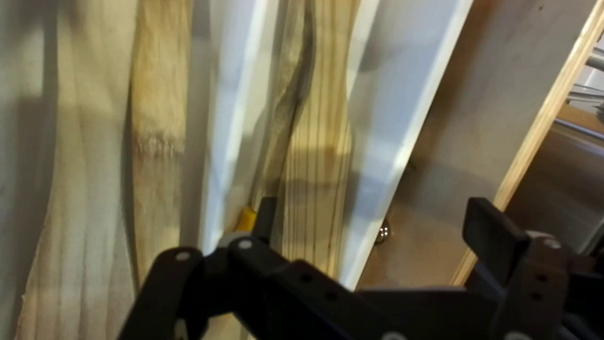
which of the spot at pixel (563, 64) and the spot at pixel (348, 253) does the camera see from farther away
the spot at pixel (348, 253)
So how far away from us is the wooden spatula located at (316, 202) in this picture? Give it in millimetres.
201 millimeters
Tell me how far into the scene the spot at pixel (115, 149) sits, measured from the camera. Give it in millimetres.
151 millimeters
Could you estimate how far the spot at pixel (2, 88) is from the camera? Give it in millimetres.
131 millimeters
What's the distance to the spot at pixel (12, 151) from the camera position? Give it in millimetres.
142 millimeters
